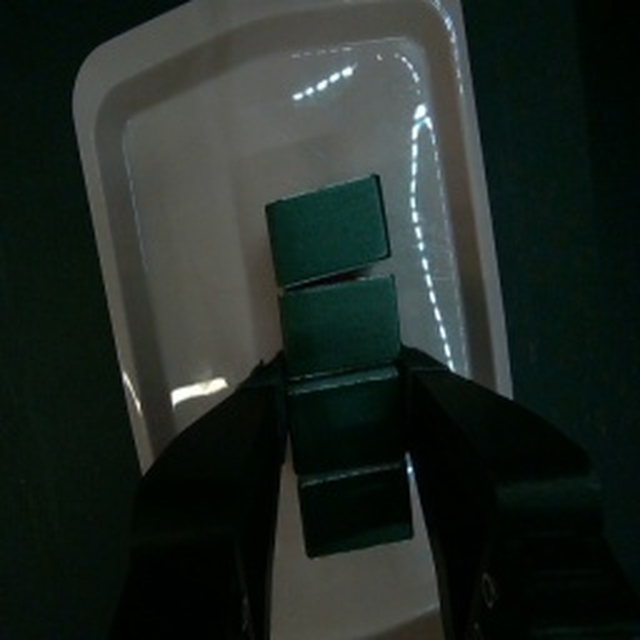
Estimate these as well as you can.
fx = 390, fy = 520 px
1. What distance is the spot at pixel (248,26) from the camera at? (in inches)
6.1 in
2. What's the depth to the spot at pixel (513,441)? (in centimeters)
8.0 cm
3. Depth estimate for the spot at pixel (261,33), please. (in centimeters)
15.8 cm
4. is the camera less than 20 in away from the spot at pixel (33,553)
yes
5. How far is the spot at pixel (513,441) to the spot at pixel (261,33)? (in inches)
5.7 in
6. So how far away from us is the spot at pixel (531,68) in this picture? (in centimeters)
16.7 cm
